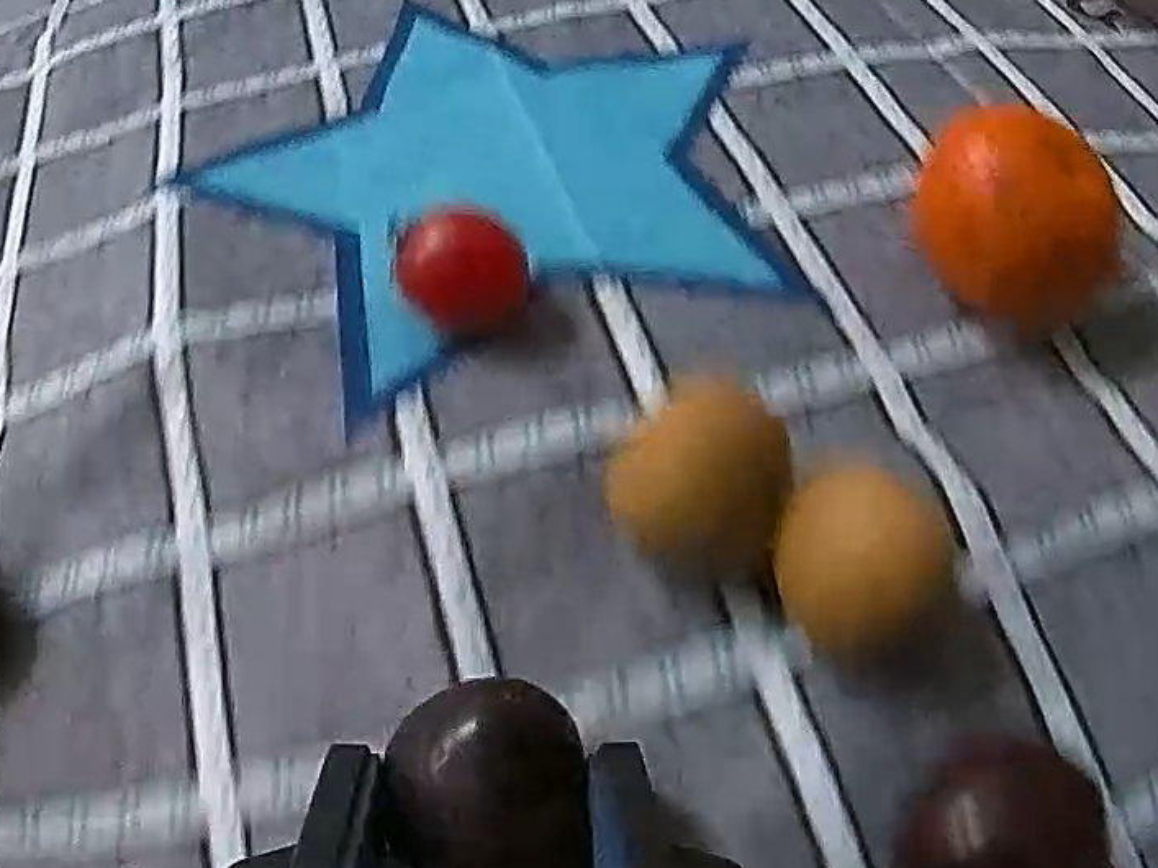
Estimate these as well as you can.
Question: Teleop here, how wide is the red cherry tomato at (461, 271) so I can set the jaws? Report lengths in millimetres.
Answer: I'd estimate 22 mm.

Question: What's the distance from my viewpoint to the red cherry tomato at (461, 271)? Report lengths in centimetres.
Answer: The camera is 16.2 cm from the red cherry tomato at (461, 271).

